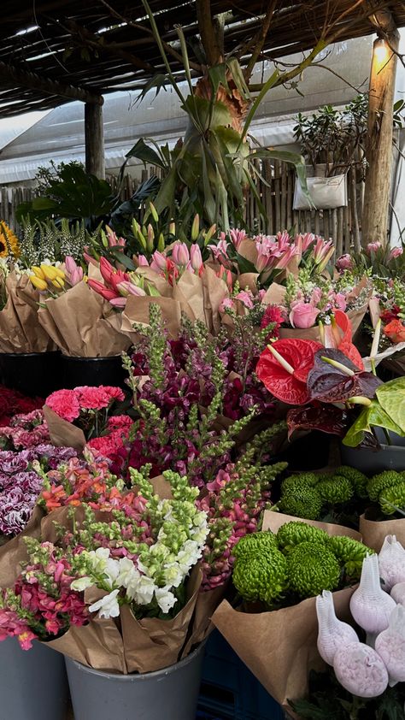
The camera sees point (106,585) at a depth of 6 feet.
In camera coordinates, point (207,143) has a depth of 12 feet.
From the lens, the kraft paper wrapping at pixel (282,630) is about 6 feet away.
In camera coordinates, the bouquet wrapped in brown paper at pixel (288,598) has a depth of 6 feet.
